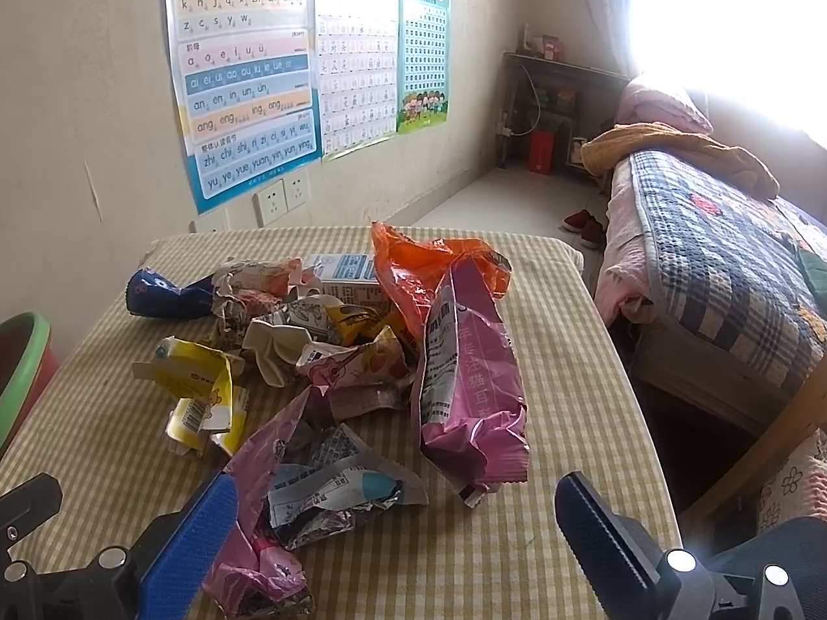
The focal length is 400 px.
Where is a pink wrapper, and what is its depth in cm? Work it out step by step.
Location: (468, 393)
Edges: (413, 394), (518, 371)
Size in the image = sqrt((518 - 413)^2 + (394 - 371)^2) = 107 px
Physical size ≈ 5.9 cm
Depth = focal length * physical size / size in the image = 400 * 5.9 / 107 = 22.1 cm
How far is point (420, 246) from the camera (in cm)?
28.4
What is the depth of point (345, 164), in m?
1.018
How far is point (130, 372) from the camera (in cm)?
30.0
